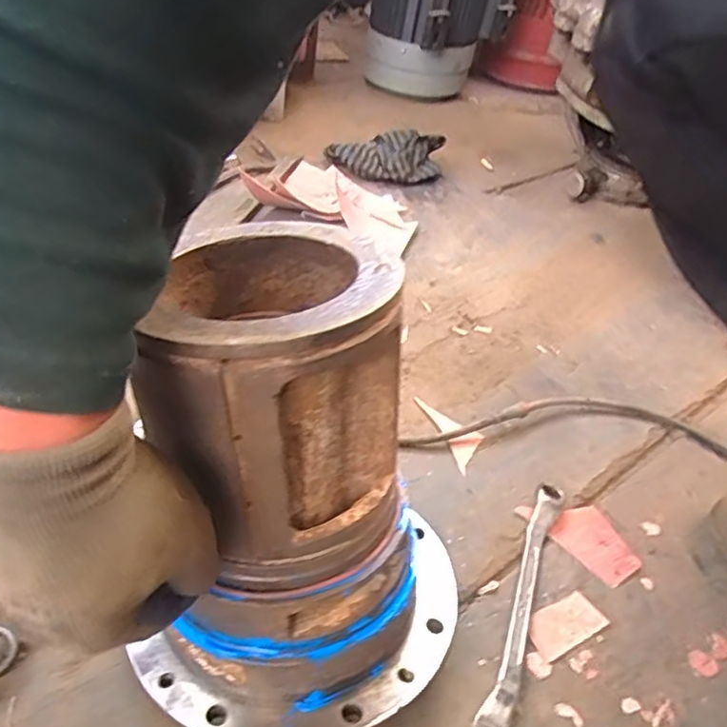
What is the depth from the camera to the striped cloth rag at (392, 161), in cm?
108.7
